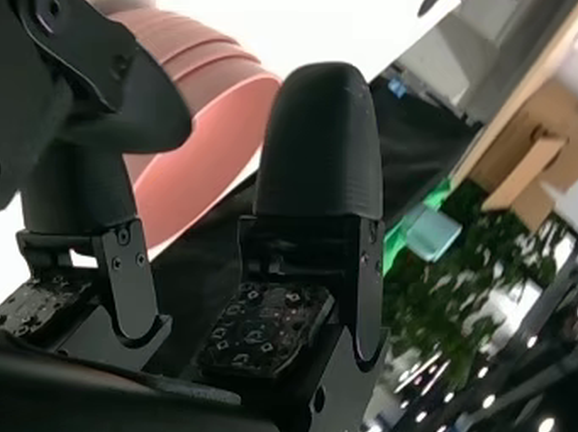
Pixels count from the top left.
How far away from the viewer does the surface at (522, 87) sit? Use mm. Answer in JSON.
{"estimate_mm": 2051}

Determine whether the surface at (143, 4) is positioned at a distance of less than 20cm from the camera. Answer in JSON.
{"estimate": false}

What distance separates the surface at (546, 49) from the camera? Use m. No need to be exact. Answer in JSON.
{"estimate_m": 1.99}

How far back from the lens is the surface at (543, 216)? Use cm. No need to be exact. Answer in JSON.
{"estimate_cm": 247}

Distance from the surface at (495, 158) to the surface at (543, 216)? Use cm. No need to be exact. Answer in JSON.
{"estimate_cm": 33}

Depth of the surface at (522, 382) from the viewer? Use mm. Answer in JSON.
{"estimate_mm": 5470}

